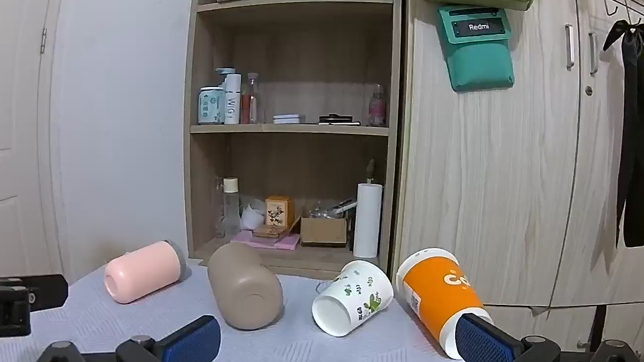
(1) What camera-frame translation would place the white leaf-print cup seen at 352,305 exactly where the orange paper cup seen at 434,293 is (left/right, up/down, forward/back)? Use metres. Positive means right and down and forward.
Solution: (0.091, -0.010, 0.008)
(2) So the gripper opens to 0.03 m. Is the white leaf-print cup seen at 352,305 narrow enough for it?
Solution: no
